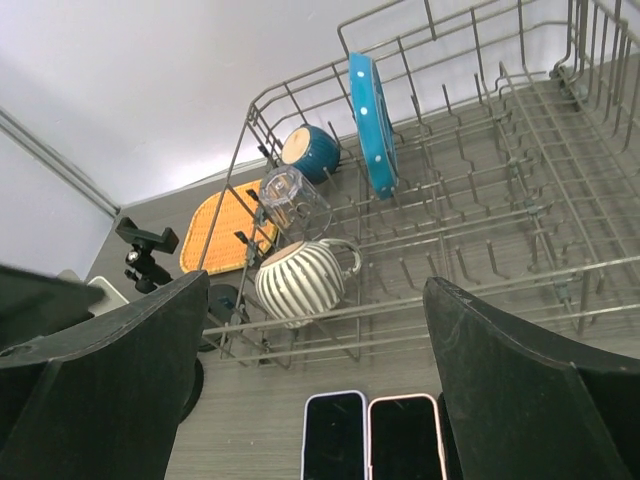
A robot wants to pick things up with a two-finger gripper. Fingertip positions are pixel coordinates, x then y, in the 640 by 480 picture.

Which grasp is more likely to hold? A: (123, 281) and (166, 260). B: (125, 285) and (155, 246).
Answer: A

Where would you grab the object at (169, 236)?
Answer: [[123, 257], [158, 255]]

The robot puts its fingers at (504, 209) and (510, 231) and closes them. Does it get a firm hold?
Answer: Yes

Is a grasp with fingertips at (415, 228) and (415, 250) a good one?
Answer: No

